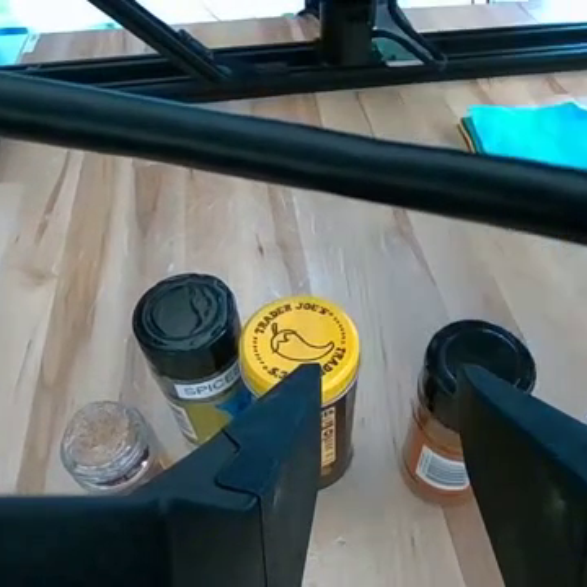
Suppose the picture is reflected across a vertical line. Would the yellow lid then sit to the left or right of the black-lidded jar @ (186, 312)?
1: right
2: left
2
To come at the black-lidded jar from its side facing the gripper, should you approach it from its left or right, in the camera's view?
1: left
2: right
2
